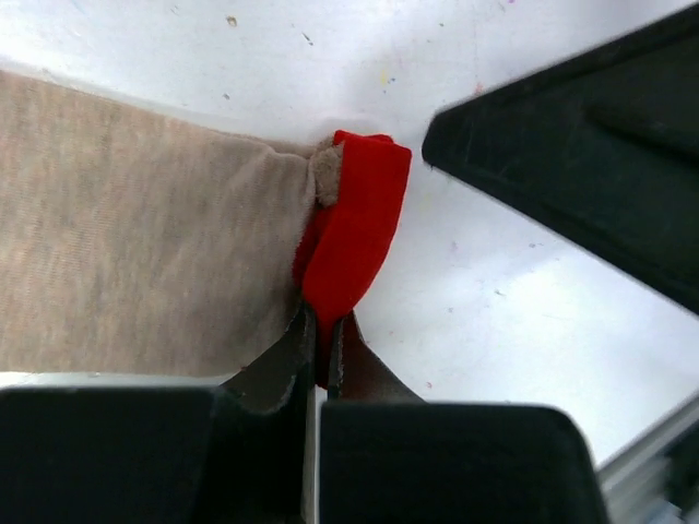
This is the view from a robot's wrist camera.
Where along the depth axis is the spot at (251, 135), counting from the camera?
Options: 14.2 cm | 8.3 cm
14.2 cm
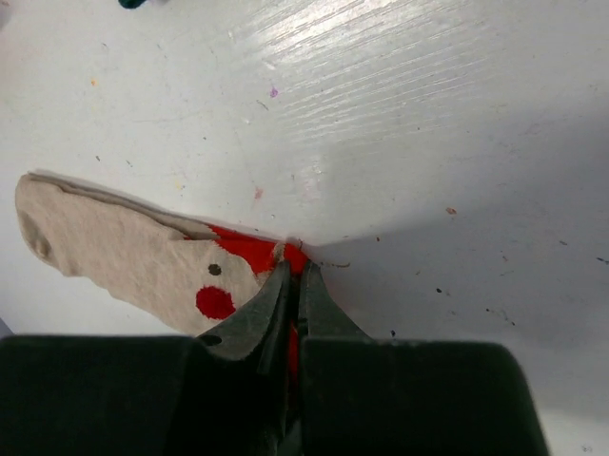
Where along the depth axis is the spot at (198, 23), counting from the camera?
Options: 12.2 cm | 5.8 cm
12.2 cm
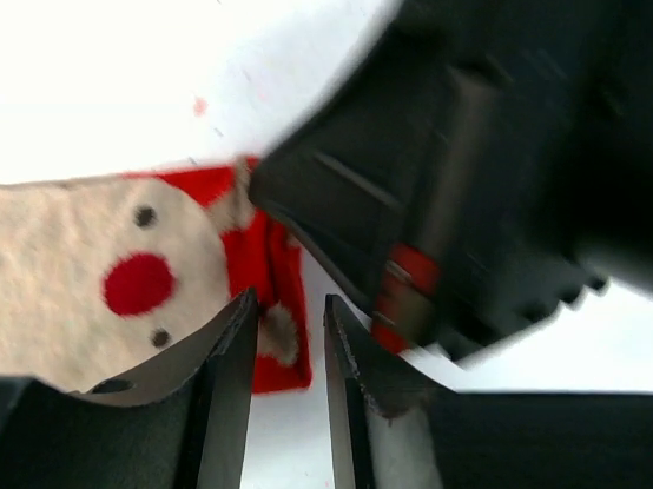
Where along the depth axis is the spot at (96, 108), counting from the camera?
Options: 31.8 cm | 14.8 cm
14.8 cm
